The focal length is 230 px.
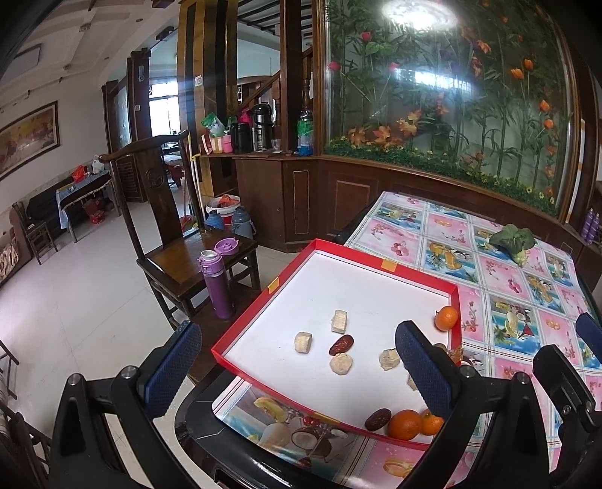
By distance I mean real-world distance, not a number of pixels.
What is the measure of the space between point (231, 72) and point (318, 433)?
2.395m

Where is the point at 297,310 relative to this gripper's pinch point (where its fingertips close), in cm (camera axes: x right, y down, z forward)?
(-0.2, 3.9, 17.3)

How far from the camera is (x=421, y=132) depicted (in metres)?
1.106

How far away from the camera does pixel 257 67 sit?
3557 millimetres

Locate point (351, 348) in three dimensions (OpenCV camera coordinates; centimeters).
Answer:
(6.2, 11.1, 25.4)

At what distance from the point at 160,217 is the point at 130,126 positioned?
9.329 feet

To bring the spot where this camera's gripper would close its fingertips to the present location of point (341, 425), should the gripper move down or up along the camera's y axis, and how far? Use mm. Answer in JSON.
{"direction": "down", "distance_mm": 121}

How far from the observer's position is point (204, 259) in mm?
539

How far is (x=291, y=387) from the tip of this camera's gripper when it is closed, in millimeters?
133

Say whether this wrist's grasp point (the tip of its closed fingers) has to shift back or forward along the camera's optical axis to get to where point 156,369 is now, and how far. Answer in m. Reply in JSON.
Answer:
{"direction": "back", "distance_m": 0.067}

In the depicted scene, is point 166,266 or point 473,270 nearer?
point 473,270

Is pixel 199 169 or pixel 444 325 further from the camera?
pixel 199 169

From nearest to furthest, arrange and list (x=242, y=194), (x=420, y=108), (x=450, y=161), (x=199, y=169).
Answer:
(x=420, y=108) < (x=450, y=161) < (x=242, y=194) < (x=199, y=169)

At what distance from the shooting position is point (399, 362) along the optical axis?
0.235 metres

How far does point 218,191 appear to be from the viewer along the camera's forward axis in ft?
6.564

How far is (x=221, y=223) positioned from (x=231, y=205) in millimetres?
205

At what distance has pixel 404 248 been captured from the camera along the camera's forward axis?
0.455 meters

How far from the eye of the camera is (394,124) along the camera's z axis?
1150 millimetres

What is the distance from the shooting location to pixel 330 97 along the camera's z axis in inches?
49.29

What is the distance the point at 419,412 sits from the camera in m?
0.180

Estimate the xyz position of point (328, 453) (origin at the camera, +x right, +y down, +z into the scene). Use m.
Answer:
(0.028, 0.187, 0.158)

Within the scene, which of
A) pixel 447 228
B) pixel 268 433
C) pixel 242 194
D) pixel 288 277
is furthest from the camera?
pixel 242 194

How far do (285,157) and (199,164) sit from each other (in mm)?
927

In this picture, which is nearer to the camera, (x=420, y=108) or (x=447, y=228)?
(x=447, y=228)

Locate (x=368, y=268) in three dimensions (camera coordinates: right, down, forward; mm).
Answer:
(116, 23, 377)

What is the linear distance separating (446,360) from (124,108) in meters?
4.474

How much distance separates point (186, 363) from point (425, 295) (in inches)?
13.81
